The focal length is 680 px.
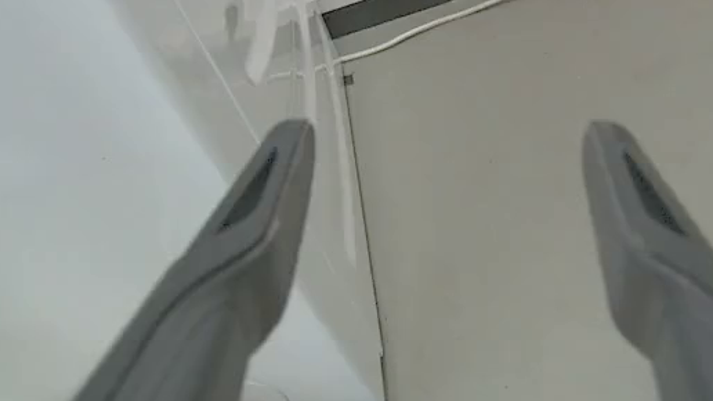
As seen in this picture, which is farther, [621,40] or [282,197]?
[621,40]

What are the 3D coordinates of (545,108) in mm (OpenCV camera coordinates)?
(206, -103, 718)

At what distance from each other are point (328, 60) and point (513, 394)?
43.5 cm

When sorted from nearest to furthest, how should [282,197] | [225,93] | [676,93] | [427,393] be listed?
[282,197] → [225,93] → [427,393] → [676,93]

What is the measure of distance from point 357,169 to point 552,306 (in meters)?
0.273

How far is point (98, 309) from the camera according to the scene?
0.414 m

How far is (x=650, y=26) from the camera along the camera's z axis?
2.418 ft

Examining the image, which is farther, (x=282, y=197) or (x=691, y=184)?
(x=691, y=184)

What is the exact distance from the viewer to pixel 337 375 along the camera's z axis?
0.496 metres

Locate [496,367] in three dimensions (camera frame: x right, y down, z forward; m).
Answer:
(0.118, 0.138, 0.567)

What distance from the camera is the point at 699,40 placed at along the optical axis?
0.699 m

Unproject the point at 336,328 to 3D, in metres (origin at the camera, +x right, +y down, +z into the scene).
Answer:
(-0.013, 0.085, 0.473)

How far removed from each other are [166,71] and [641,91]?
1.773 ft

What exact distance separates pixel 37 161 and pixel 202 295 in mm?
283

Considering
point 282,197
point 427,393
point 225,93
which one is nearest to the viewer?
point 282,197

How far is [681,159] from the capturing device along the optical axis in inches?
24.47

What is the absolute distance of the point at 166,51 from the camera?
31.5 centimetres

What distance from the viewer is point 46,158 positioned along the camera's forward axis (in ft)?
1.102

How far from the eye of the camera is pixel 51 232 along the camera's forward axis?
36.9 cm

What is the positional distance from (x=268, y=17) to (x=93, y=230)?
24.9cm

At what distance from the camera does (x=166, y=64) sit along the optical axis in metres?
0.312

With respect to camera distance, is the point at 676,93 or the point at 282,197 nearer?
the point at 282,197

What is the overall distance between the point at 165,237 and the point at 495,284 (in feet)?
1.090
